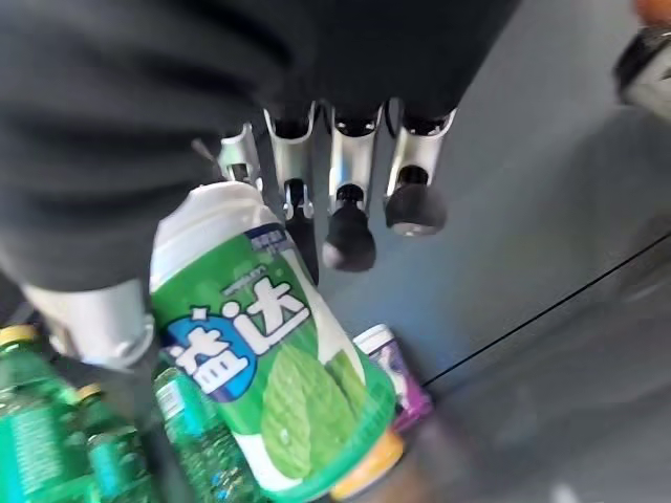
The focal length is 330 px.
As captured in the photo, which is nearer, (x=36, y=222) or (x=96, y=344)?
(x=36, y=222)

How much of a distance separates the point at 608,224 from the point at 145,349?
0.384m

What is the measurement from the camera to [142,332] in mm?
83

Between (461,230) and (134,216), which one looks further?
(461,230)

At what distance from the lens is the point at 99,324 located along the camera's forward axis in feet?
0.243

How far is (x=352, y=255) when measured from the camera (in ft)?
0.393

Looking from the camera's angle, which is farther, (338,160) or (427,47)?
(338,160)

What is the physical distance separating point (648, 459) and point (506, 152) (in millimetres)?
303

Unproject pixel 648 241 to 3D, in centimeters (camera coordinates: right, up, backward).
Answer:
(29.5, 2.3, -29.5)

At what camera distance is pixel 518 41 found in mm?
322

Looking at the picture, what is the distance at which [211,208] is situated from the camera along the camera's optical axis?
97 millimetres

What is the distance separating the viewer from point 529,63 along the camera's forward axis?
320mm

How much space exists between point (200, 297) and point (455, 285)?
0.318 m

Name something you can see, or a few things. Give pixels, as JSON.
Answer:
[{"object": "jar", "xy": [275, 367]}]

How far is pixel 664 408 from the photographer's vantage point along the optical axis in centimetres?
11.8

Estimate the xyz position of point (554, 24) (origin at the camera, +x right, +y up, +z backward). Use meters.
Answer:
(0.221, 0.229, -0.310)

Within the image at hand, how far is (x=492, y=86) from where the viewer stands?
33.3cm
